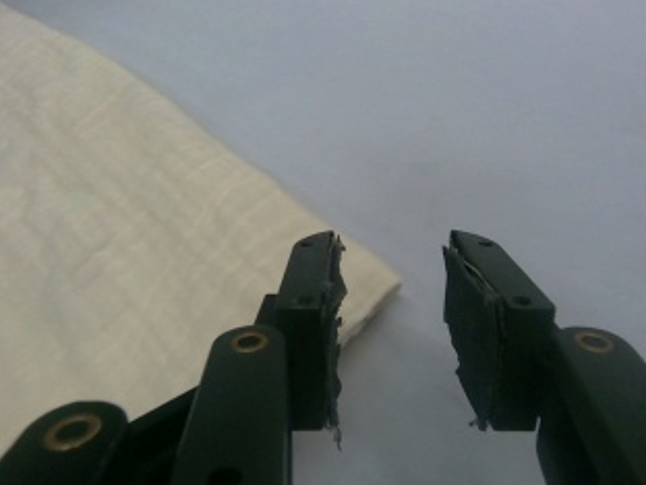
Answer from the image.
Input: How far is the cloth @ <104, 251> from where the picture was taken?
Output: Roughly 172 mm
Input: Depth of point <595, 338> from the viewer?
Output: Roughly 68 mm
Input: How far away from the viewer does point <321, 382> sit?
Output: Roughly 76 mm
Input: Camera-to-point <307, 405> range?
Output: Roughly 77 mm
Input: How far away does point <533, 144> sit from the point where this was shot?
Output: Roughly 168 mm
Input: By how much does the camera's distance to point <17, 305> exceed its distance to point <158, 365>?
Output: Roughly 33 mm
